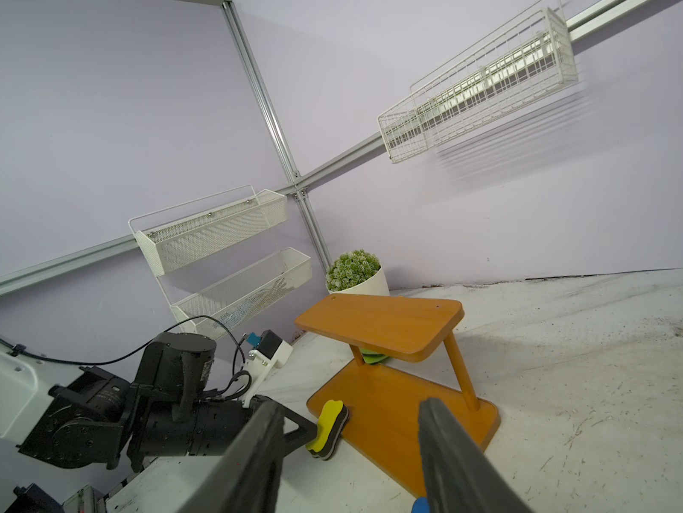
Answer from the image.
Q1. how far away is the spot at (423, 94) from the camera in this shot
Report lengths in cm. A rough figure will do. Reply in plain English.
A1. The spot at (423, 94) is at a depth of 59 cm.

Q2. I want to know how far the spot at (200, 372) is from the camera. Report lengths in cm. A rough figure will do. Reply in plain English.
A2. From the viewpoint of this photo, the spot at (200, 372) is 33 cm away.

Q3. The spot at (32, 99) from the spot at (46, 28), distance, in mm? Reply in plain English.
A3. Measured in 3D, the distance from the spot at (32, 99) to the spot at (46, 28) is 154 mm.

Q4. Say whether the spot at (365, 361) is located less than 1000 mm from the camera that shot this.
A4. yes

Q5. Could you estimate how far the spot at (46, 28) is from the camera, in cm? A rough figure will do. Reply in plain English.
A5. The z-distance from the camera to the spot at (46, 28) is 60 cm.

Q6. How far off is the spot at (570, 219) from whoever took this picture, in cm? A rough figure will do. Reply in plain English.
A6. The camera is separated from the spot at (570, 219) by 51 cm.

